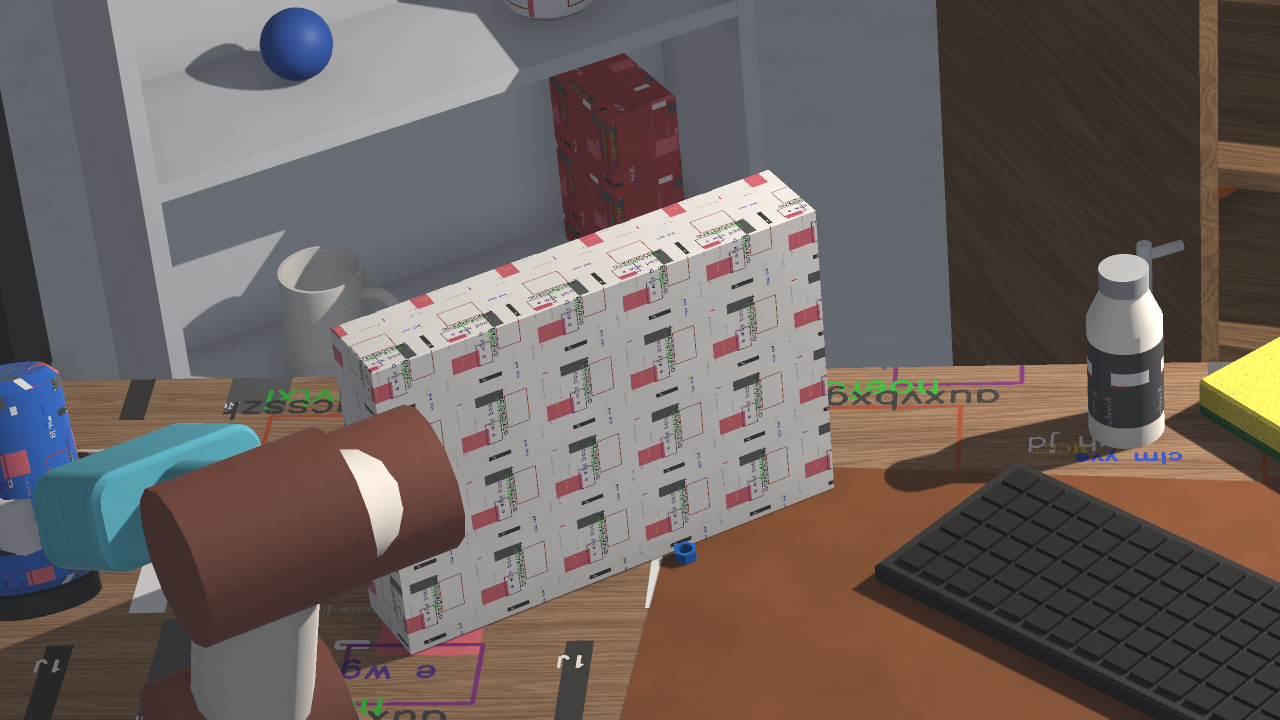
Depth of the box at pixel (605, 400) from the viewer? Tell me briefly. Somewhere near 2.45 m.
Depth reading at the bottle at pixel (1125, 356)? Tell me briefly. 2.55 m or so.
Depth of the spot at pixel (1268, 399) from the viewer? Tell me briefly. About 2.57 m.
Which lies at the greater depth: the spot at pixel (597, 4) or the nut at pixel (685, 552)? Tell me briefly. The spot at pixel (597, 4) lies farther out.
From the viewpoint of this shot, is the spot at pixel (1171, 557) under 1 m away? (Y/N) N
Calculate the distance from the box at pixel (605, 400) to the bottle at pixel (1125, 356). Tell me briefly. About 0.32 m, straight-line.
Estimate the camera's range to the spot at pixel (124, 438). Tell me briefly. That's 2.68 m.
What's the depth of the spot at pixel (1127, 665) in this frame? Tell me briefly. Depth: 2.39 m.
